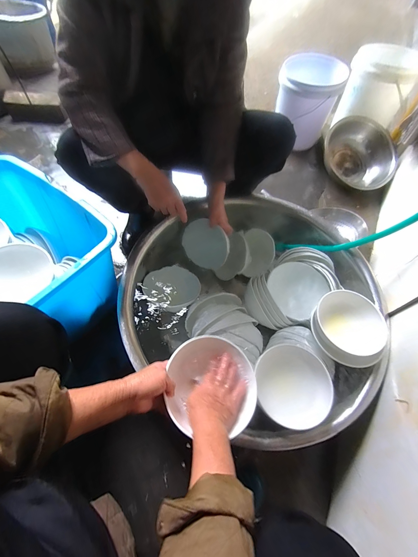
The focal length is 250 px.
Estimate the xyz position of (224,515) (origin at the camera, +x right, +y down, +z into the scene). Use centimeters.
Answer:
(1.7, 27.6, 28.7)

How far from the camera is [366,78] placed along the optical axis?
109.0cm

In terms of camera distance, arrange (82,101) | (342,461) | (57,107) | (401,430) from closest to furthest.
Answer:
1. (401,430)
2. (82,101)
3. (342,461)
4. (57,107)

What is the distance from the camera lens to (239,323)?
0.674m

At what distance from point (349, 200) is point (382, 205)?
5.68 inches

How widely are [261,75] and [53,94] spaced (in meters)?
1.273

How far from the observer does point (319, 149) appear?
1250 mm

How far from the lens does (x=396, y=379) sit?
22.44 inches

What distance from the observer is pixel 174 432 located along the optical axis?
0.682 metres

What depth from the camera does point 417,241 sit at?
855mm

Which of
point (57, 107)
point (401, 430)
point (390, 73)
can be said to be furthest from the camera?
point (57, 107)

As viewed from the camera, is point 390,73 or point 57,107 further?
point 57,107

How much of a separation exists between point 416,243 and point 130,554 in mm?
1081

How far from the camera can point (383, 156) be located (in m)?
1.085

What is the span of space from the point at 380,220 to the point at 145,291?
1006 millimetres

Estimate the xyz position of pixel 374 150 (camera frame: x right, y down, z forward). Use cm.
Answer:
(73.2, -56.4, 109.2)

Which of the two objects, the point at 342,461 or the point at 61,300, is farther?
the point at 342,461

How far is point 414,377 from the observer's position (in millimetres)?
525

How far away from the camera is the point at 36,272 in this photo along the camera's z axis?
1.949 ft

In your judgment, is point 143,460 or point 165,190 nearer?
point 165,190

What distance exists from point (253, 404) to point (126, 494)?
0.423 meters

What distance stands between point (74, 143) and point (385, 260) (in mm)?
1040

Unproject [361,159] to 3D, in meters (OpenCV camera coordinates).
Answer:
(0.696, -0.540, 1.126)
